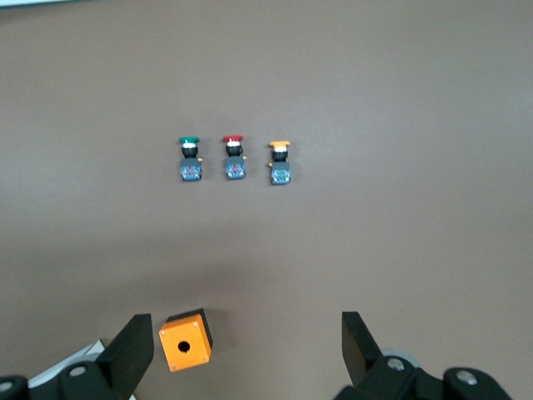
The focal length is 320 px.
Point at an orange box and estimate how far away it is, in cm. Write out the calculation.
Pixel: (186, 337)
Opposite edges: (163, 347), (210, 333)
Size in the image = √((210 - 163)² + (347 - 333)²) = 49 px
Real size ≈ 8.4 cm
Distance = focal length × real size / size in the image = 320 × 8.4 / 49 = 54.9 cm
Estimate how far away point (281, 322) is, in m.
0.64
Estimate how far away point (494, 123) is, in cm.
61.8
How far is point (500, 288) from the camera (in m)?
0.65
